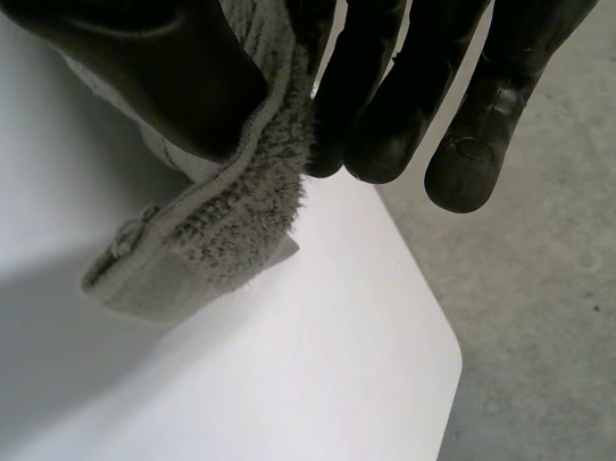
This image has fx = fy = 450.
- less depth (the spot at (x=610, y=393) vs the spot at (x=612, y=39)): spot at (x=612, y=39)
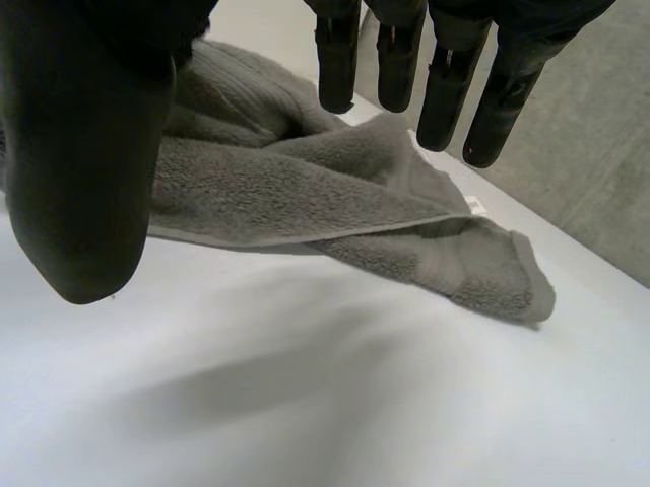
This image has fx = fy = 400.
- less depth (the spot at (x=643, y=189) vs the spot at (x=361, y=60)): spot at (x=643, y=189)
